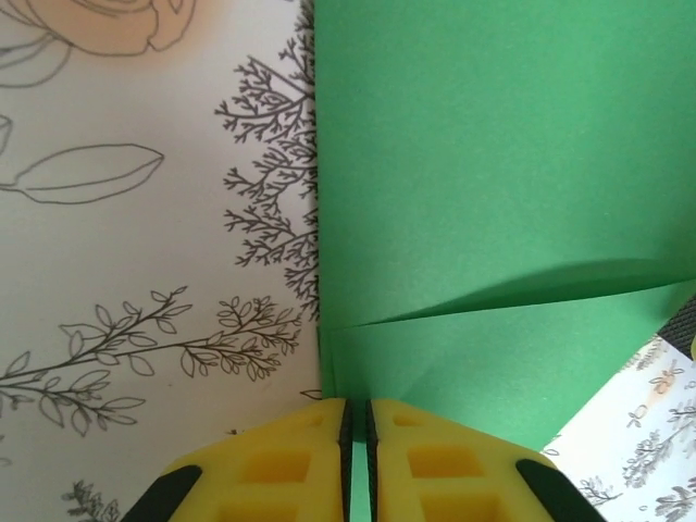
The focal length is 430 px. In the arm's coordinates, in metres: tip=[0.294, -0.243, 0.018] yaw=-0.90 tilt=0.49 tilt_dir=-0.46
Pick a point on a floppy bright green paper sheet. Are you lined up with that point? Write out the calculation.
Floppy bright green paper sheet: pixel (508, 140)
Spot straight below the gripper: (358, 415)
Error right in the picture ≈ 0.035 m
Error up in the picture ≈ 0.058 m
Picture right, in the arm's axes = (cos(yaw), sin(yaw)) = (cos(-0.90), sin(-0.90)) = (0.622, -0.783)
Picture up, in the arm's axes = (-sin(yaw), cos(yaw)) = (0.783, 0.622)
Move = error right × picture right + error up × picture up = 0.035 × (0.622, -0.783) + 0.058 × (0.783, 0.622) = (0.067, 0.009) m
Target = tip + move = (0.294, -0.243) + (0.067, 0.009) = (0.361, -0.234) m
Length of the move = √(0.067² + 0.009²) = 0.068 m
Lined up (within 0.02 m)? 0.068 ≥ 0.02, so no
